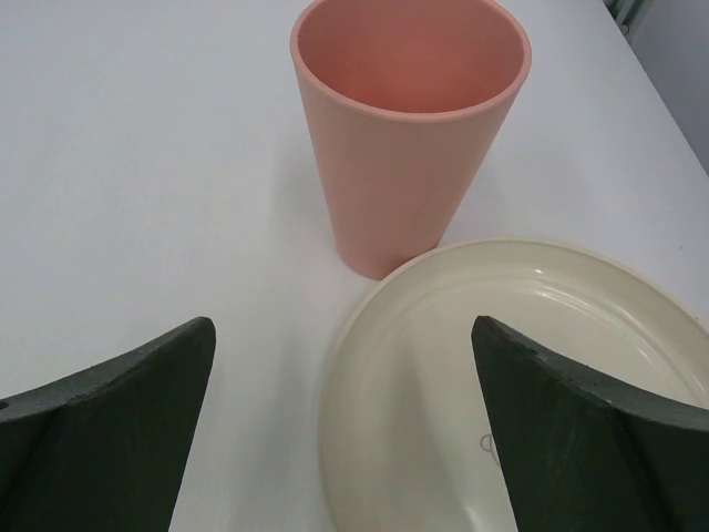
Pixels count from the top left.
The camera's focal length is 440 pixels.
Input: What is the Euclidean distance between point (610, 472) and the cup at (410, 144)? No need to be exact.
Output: about 11 centimeters
